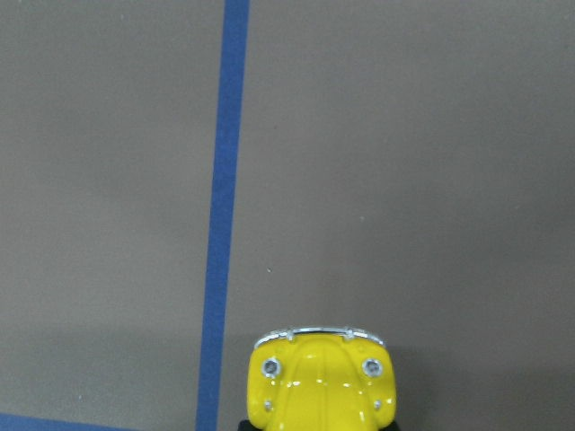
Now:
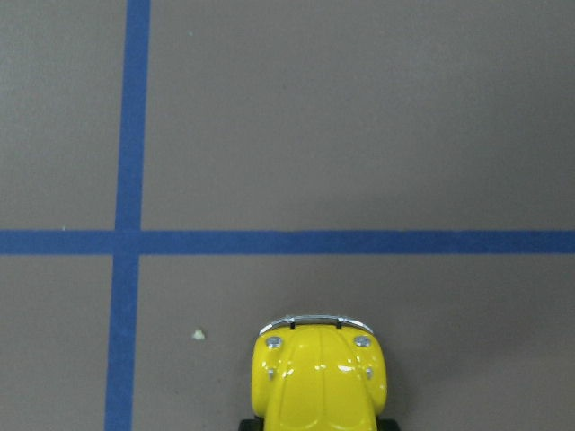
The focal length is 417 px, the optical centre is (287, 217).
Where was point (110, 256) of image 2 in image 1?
out of view
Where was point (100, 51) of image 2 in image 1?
[182, 277]
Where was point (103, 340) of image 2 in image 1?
out of view
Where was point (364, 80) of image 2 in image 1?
[432, 328]
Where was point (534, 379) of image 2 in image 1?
out of view
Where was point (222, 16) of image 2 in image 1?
[300, 251]
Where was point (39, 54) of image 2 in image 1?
[126, 274]
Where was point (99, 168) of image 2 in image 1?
[181, 383]
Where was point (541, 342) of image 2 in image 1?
out of view
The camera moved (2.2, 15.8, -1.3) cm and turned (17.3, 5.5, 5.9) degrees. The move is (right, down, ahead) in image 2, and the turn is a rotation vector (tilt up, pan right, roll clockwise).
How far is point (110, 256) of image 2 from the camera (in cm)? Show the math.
Match in image 1: out of view, so can't triangulate
Depth by eye ≈ 16.7 cm
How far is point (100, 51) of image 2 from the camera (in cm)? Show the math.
Match in image 1: (182, 277)
Lens distortion: small
Without the rotation = (182, 277) rotated by (-17.3, -5.5, -5.9) degrees = (139, 435)
Shift in y = 435 - 51 = 384 px
Pixels from centre = 435 - 217 = 218 px
Depth = (focal length * move down - pixels from centre * move ahead) / shift = (417 * 15.8 - 218 * (-1.3)) / 384 = (6588.6 - (-283.4)) / 384 = 6872 / 384 = 17.9 cm
